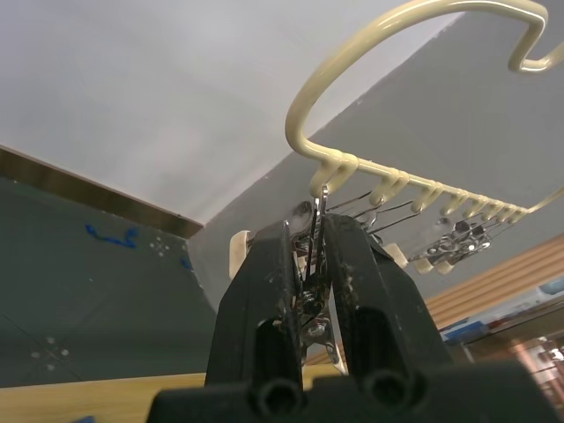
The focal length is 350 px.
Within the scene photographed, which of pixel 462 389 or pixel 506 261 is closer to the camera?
pixel 462 389

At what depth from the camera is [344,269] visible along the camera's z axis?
7.1cm

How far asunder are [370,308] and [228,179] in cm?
110.9

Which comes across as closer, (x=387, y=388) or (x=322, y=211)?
(x=387, y=388)

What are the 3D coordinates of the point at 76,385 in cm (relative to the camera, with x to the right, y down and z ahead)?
(-15.2, 12.5, 24.9)

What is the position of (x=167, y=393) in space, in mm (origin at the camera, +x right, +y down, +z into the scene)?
(-19, 29, 55)

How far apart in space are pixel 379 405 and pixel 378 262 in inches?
1.24

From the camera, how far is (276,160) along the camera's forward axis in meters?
1.13

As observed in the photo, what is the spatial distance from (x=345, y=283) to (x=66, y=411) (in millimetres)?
265

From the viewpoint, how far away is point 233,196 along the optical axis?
1215 mm

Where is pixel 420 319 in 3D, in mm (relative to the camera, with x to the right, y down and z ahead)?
(25, 20, 64)

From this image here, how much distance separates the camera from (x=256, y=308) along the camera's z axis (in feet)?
0.21

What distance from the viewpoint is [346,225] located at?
8.8 centimetres

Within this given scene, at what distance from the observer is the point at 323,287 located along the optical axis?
102 mm

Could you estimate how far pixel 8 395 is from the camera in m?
0.22

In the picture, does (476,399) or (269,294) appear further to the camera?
(269,294)

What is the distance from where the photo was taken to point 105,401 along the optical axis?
0.26 meters

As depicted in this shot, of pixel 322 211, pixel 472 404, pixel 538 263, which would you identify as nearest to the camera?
pixel 472 404

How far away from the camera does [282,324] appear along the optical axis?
64 millimetres

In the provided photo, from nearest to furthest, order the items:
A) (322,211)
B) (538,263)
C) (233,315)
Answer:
(233,315), (322,211), (538,263)

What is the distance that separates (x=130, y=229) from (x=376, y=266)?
1.20 m
